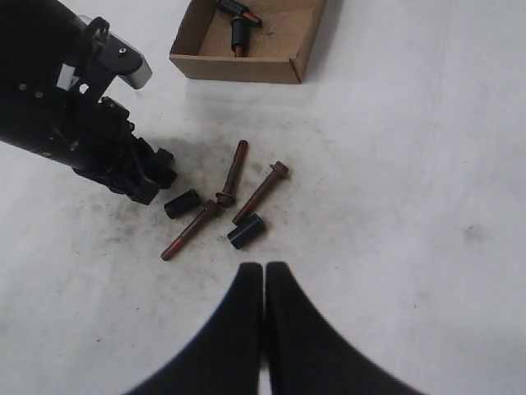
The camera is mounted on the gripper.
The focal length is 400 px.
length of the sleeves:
37 millimeters
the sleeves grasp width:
18 millimeters
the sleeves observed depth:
374 millimeters
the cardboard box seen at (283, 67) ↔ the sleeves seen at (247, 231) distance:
174 millimeters
